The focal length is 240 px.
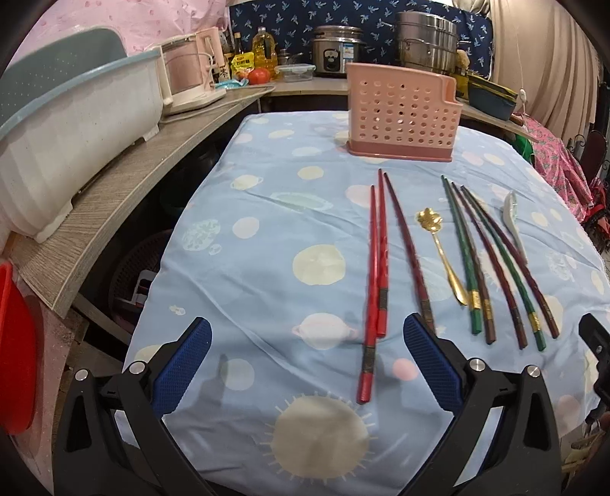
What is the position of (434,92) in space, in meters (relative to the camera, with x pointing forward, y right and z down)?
(0.247, 0.187, -0.224)

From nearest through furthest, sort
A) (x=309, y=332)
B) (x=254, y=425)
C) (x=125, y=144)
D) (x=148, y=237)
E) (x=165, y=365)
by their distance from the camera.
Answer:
(x=165, y=365), (x=254, y=425), (x=309, y=332), (x=125, y=144), (x=148, y=237)

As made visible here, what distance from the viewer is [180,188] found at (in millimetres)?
558

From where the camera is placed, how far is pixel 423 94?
0.252 meters

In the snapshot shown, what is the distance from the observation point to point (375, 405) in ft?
0.401

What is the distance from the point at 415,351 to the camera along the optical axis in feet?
0.324

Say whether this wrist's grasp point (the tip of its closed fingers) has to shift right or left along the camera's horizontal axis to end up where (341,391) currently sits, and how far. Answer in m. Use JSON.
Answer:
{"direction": "right", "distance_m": 0.024}

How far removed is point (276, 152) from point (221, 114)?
6.20 inches

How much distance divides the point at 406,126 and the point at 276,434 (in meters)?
0.390

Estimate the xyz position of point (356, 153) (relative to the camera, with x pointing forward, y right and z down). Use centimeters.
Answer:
(34.1, 8.0, -14.7)

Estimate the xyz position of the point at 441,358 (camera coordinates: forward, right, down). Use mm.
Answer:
(73, 53, 43)

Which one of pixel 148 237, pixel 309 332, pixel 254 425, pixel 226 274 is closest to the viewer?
pixel 254 425

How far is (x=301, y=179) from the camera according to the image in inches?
11.82

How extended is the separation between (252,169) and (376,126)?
0.197 meters

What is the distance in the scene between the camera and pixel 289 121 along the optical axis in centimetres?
48.1

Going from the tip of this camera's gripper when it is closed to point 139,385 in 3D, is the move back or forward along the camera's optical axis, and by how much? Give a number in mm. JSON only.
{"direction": "back", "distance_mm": 78}

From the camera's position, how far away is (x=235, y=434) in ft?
0.370

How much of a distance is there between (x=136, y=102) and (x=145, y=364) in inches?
16.86

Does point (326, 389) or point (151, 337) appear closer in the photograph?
point (326, 389)

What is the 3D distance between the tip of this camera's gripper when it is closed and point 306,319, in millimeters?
44

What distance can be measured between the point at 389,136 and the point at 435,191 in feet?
0.372

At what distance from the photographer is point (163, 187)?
56.3 cm

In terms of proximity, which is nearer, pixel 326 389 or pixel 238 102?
pixel 326 389

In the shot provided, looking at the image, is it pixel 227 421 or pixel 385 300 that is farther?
pixel 385 300

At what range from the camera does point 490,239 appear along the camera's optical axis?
20.8cm

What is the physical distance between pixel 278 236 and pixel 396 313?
131 millimetres

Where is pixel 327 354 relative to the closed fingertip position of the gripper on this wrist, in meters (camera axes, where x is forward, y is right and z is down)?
(0.020, 0.016, 0.039)
